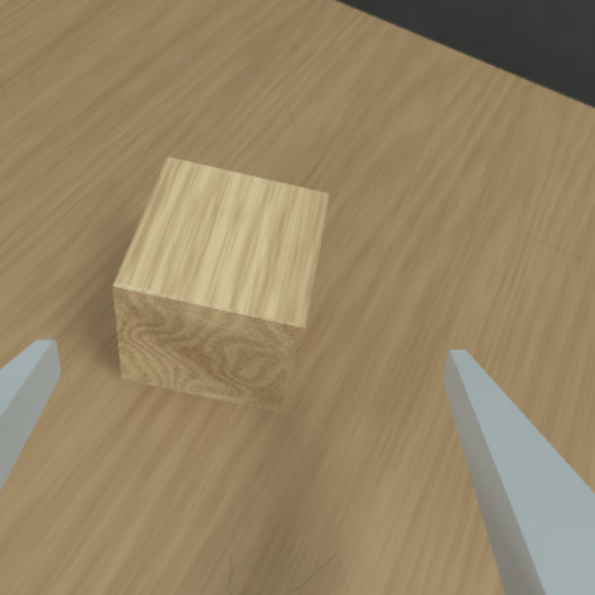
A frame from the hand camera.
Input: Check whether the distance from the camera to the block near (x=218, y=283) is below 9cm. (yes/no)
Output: No.
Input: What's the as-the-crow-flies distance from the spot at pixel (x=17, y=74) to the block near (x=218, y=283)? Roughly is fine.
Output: 19cm.
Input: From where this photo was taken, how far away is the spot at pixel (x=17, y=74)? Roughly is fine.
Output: 31cm.
